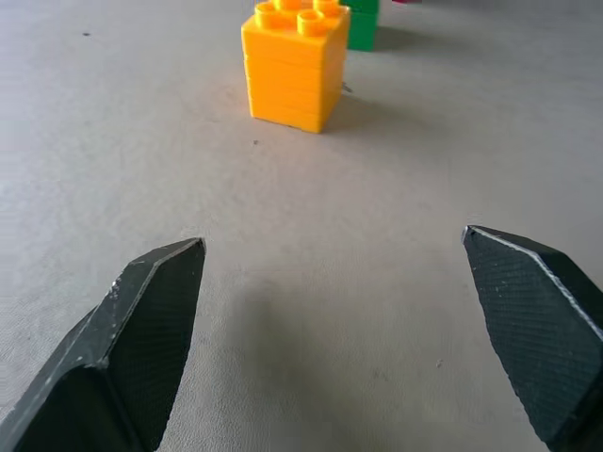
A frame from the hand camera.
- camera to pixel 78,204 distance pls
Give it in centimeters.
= 13.4
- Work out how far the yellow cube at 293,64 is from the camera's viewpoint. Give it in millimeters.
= 141
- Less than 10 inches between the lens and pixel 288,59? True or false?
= True
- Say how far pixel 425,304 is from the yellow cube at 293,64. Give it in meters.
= 0.099
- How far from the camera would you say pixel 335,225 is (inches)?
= 5.1
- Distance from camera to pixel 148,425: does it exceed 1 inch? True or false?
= True
